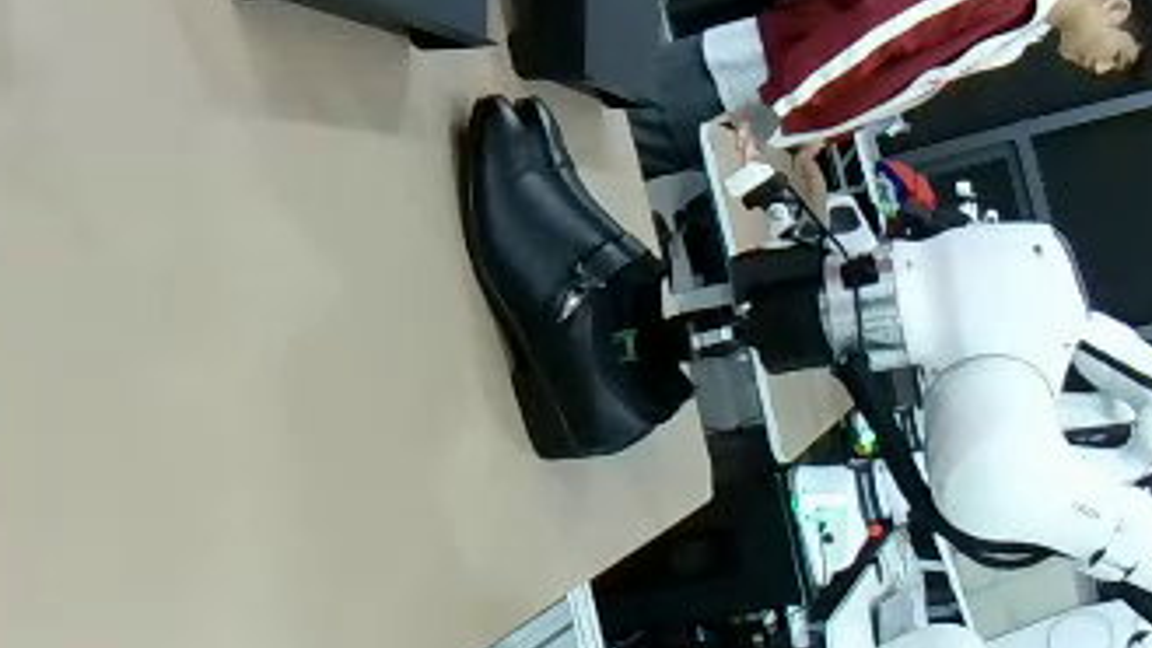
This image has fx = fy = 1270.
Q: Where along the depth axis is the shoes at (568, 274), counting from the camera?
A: ~34.7 inches.
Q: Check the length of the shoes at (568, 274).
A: ~10.5 inches.
